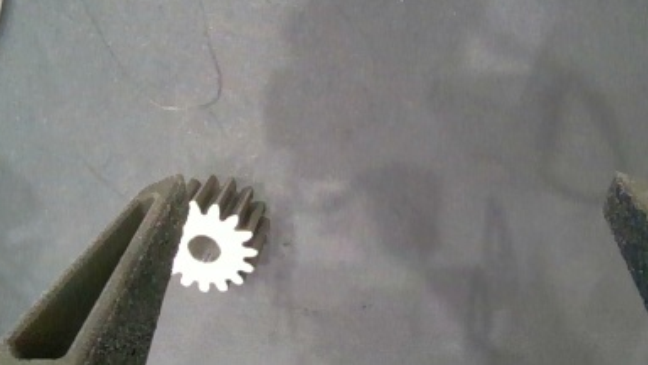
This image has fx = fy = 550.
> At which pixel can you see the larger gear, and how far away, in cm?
(218,247), 26.6 centimeters
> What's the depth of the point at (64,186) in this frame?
about 28.7 centimeters
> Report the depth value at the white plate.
not in this picture
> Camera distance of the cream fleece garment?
cream fleece garment not visible
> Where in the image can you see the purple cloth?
not in view
